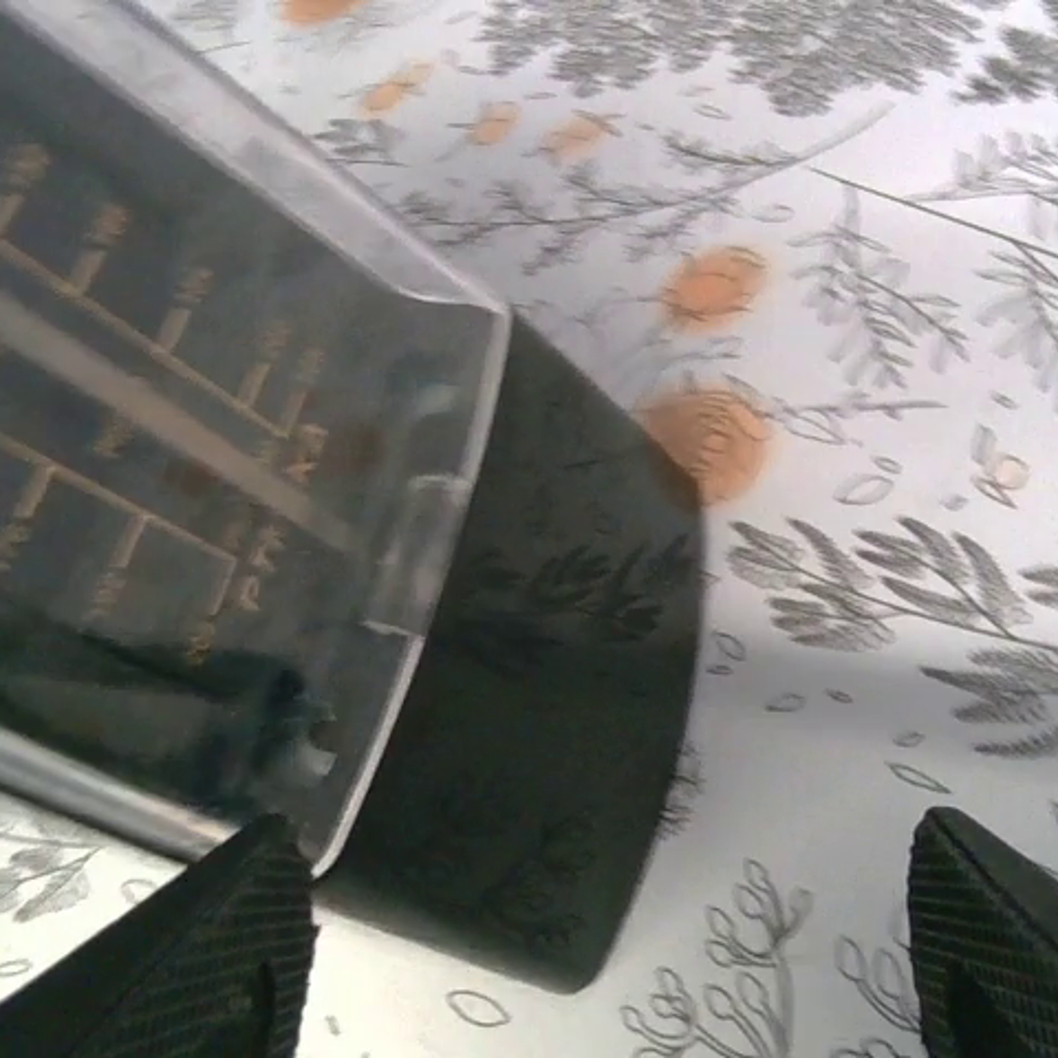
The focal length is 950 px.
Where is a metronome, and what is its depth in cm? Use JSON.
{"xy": [89, 424], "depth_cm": 9.7}
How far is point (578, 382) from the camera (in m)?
0.153
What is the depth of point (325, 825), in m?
0.111
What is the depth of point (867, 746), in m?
0.148
